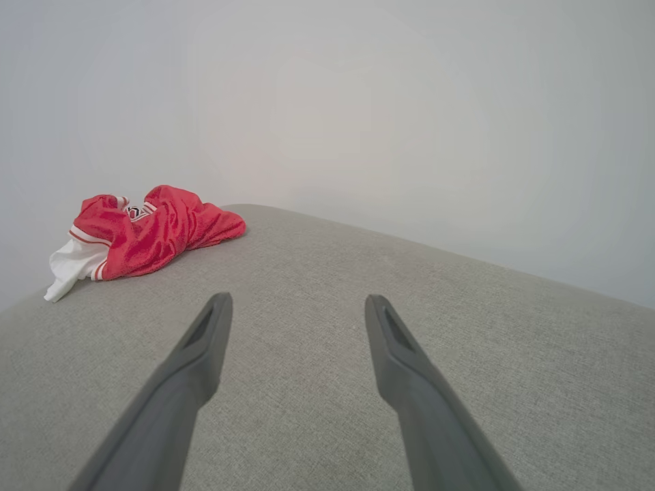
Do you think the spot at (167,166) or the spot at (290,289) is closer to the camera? The spot at (290,289).
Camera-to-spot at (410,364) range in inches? Approx. 3.2 inches.
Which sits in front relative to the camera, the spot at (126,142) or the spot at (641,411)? The spot at (641,411).
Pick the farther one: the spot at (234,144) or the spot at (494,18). The spot at (234,144).
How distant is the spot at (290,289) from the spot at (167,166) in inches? Approx. 28.5 inches.
